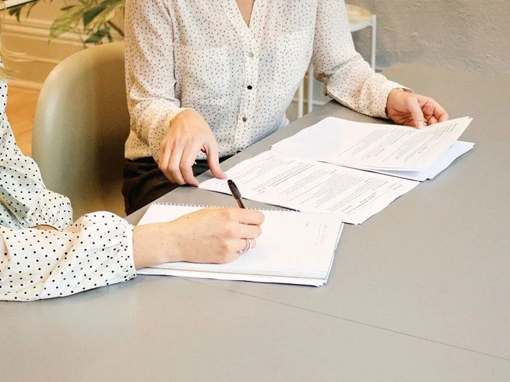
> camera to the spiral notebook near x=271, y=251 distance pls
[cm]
130 cm
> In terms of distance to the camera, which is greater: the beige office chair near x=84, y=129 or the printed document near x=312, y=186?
the beige office chair
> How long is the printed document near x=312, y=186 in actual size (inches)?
12 in
